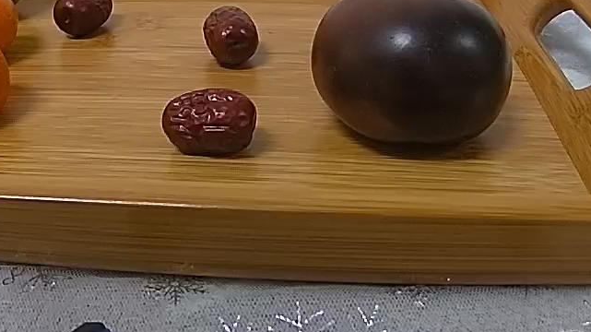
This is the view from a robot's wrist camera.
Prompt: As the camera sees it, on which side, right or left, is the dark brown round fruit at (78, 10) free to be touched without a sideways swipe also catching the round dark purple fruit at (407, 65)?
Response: Left.

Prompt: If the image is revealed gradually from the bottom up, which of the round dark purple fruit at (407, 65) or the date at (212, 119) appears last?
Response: The round dark purple fruit.

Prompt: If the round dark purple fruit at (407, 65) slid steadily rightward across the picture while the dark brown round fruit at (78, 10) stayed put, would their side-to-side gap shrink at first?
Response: No.

